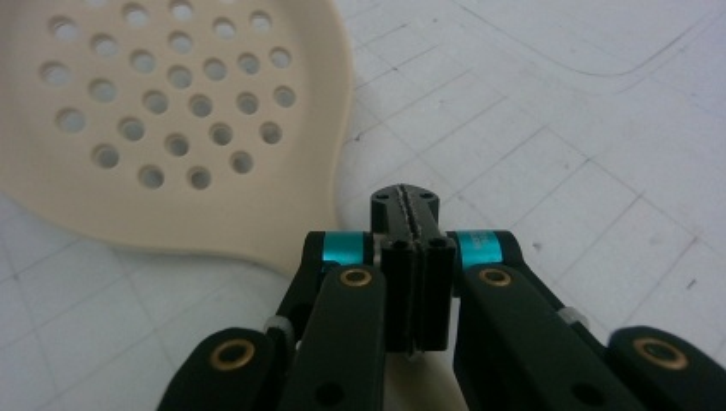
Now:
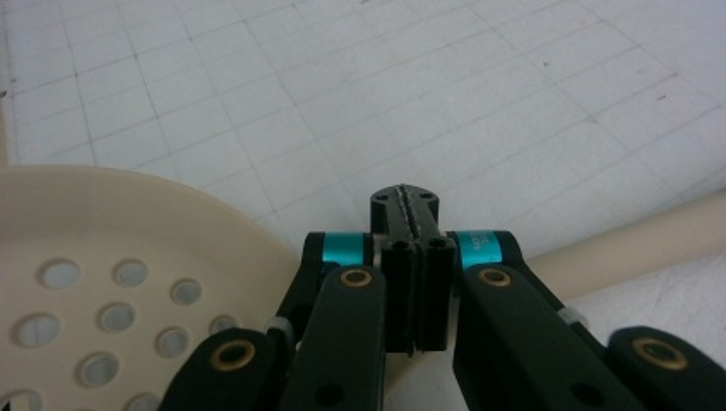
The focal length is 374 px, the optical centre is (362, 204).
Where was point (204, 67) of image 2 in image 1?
[35, 339]
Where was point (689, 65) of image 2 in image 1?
[707, 226]
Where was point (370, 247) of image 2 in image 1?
on the gripper
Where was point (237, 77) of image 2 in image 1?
[92, 353]
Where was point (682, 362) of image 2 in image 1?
on the gripper
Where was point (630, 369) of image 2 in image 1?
on the gripper
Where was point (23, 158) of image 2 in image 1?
out of view
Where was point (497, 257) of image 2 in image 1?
on the gripper
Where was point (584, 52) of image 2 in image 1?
[581, 220]
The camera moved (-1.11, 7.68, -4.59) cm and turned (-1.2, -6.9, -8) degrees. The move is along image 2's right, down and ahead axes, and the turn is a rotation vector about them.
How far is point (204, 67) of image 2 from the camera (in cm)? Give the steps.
Match in image 1: (35, 339)
Lens distortion: small
Corrected for the turn = (35, 339) rotated by (1.2, 6.9, 8) degrees = (96, 279)
Disparity in y = 279 - 67 = 212 px
Pixels from centre = 279 - 204 = 75 px
Depth = (focal length * move down - pixels from centre * move ahead) / disparity = (374 * 7.68 - 75 * (-4.59)) / 212 = (2872.32 - (-344.25)) / 212 = 3216.57 / 212 = 15.2 cm
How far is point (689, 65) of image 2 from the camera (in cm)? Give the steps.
Match in image 1: (707, 226)
Lens distortion: small
Corrected for the turn = (707, 226) rotated by (1.2, 6.9, 8) degrees = (793, 278)
Disparity in y = 278 - 65 = 213 px
Pixels from centre = 278 - 204 = 74 px
Depth = (focal length * move down - pixels from centre * move ahead) / disparity = (374 * 7.68 - 74 * (-4.59)) / 213 = (2872.32 - (-339.66)) / 213 = 3211.98 / 213 = 15.1 cm
